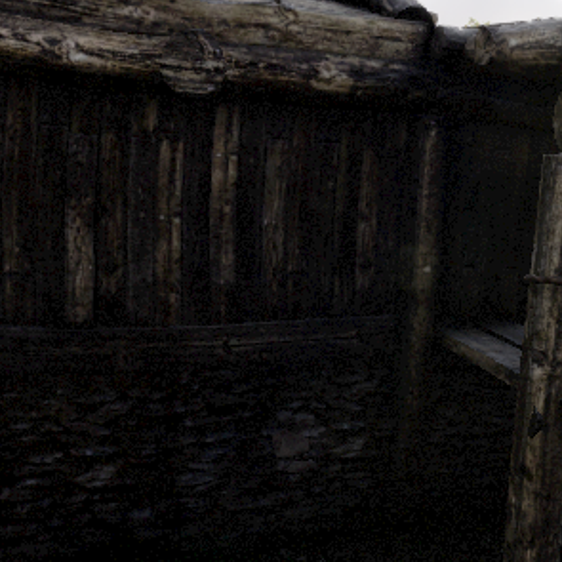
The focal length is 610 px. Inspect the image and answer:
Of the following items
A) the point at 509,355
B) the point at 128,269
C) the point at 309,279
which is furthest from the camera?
the point at 309,279

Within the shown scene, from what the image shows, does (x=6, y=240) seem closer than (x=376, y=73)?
Yes

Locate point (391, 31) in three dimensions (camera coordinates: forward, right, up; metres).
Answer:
(6.06, 1.10, 2.38)

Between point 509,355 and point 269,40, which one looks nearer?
point 509,355

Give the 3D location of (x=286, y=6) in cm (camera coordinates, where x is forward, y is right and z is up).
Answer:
(587, 9, 246)

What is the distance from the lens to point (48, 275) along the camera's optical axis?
5.56 meters

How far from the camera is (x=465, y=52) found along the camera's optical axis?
5569mm

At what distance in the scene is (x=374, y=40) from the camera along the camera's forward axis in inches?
237

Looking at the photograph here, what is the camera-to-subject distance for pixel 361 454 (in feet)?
20.6

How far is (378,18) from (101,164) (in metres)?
2.92

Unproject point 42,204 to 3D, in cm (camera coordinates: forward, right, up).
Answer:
(554, -195, 61)

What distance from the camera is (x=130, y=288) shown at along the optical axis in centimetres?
563

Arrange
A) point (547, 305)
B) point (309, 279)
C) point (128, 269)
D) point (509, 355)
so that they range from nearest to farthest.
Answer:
point (547, 305) → point (509, 355) → point (128, 269) → point (309, 279)

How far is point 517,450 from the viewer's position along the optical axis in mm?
4402

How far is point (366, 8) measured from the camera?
696 cm

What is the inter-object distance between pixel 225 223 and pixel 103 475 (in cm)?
257

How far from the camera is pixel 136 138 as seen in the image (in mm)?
5620

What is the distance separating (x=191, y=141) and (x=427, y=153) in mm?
2282

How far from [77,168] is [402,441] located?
4.08 meters

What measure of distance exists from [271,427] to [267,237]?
1.88m

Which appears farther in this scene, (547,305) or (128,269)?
(128,269)

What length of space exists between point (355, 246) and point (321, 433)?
1.94 metres

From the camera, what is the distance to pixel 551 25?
4444mm
